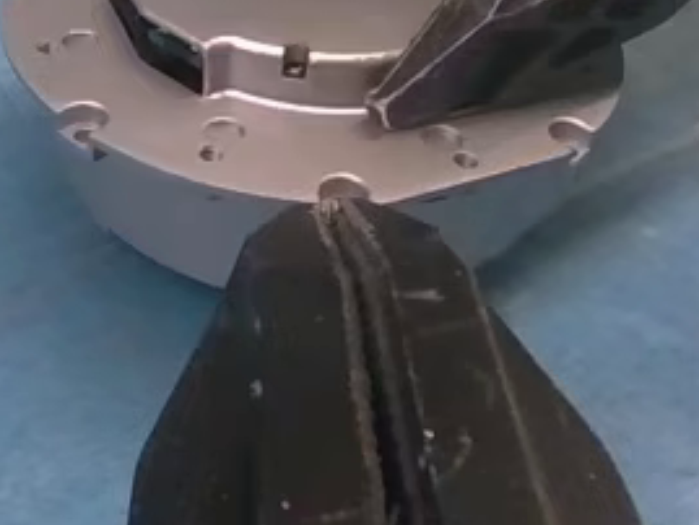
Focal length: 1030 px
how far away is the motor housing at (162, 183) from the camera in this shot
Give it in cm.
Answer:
~12.6 centimeters
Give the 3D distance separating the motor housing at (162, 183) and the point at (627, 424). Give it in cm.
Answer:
~8.0 centimeters
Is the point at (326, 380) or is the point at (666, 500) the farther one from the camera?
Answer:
the point at (666, 500)
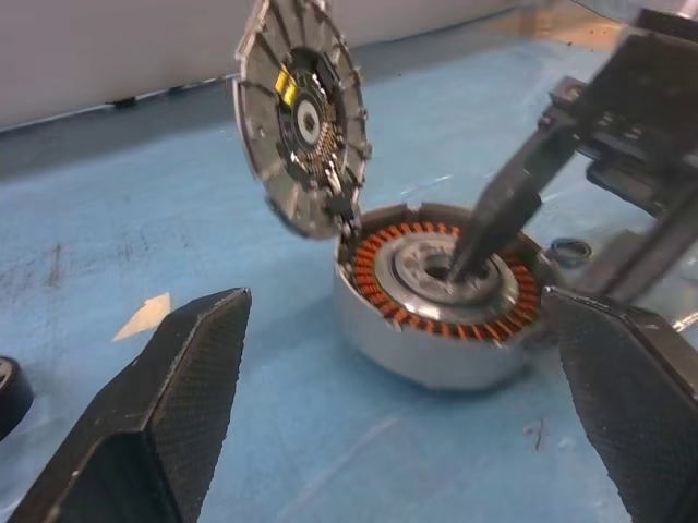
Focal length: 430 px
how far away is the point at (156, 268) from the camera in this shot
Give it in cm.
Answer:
~26.8 centimeters
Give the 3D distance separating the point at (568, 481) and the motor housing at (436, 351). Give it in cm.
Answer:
~5.9 centimeters
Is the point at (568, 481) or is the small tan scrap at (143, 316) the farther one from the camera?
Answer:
the small tan scrap at (143, 316)
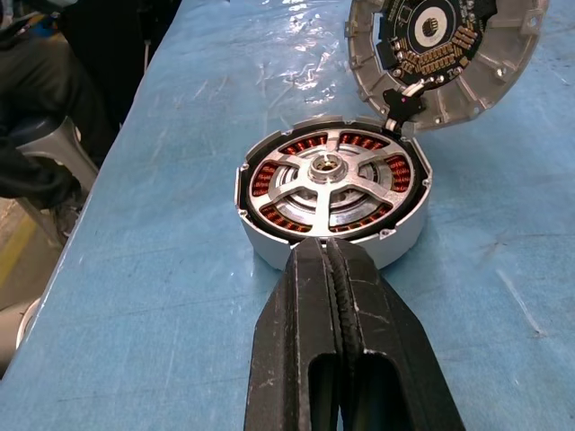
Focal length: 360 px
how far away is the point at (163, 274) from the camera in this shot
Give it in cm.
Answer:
~19.0 centimeters
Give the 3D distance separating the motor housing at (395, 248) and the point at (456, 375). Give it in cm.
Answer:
~5.3 centimeters
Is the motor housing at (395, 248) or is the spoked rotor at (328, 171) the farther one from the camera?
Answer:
the spoked rotor
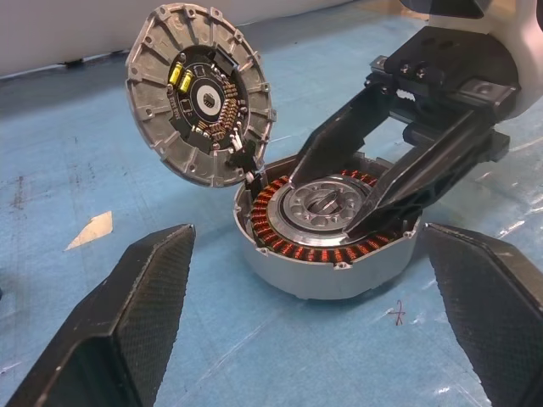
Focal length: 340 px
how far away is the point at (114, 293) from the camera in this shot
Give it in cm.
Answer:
~6.6 centimeters
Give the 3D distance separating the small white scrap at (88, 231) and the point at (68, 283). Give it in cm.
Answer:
~4.5 centimeters
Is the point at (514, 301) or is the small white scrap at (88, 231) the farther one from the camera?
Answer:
the small white scrap at (88, 231)
